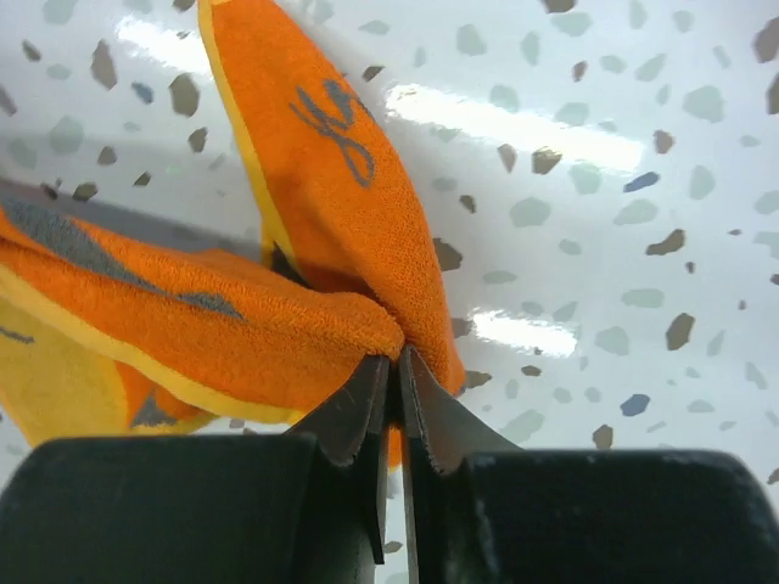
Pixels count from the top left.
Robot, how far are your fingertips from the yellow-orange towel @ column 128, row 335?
approximately 0.120 meters

